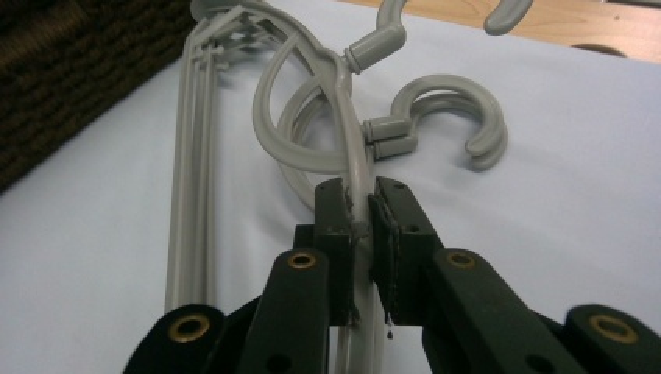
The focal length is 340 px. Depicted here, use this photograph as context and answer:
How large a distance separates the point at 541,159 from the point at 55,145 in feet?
1.153

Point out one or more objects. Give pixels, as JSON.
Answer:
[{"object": "grey plastic hanger", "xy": [343, 141]}]

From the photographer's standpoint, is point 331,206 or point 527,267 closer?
point 331,206

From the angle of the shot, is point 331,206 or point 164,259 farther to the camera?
point 164,259

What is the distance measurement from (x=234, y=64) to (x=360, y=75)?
0.116 m

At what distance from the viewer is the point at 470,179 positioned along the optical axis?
0.193 meters

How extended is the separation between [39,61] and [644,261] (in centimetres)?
38.3

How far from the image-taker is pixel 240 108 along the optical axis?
0.264 metres

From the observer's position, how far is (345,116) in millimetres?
144

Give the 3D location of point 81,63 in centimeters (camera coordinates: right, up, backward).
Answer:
(-19.3, 9.6, -26.1)

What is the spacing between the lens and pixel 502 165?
0.194 m

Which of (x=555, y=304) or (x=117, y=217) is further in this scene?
(x=117, y=217)

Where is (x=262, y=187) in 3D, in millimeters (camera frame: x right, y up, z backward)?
(-43, -1, -217)

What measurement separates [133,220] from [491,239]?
0.218 meters

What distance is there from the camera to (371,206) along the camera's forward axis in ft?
0.342

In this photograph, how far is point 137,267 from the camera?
7.96 inches

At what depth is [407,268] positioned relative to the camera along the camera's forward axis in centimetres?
8.0

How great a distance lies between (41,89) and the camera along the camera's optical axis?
0.816ft
